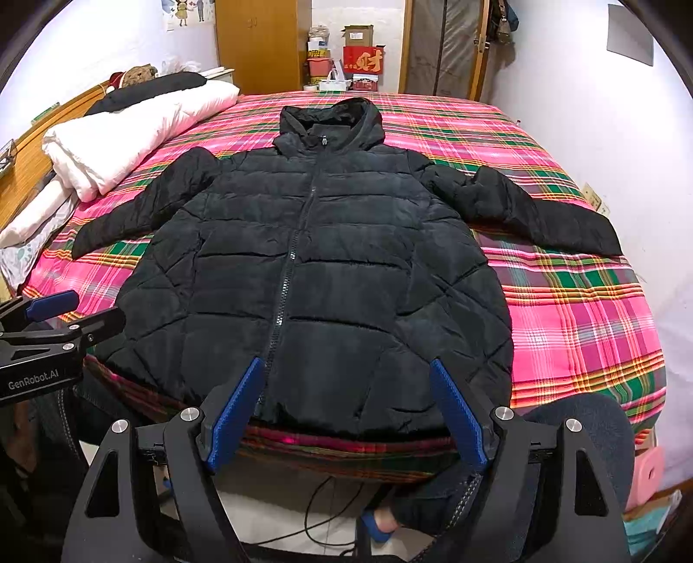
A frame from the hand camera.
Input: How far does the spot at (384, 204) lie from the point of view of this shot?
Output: around 384 millimetres
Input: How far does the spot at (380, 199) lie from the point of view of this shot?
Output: around 392 millimetres
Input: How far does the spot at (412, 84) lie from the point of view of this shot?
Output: around 2321 millimetres
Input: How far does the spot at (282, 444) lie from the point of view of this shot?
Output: around 232 millimetres
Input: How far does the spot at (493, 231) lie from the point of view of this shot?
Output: around 392 millimetres
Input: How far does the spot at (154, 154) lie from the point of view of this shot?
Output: around 688 millimetres
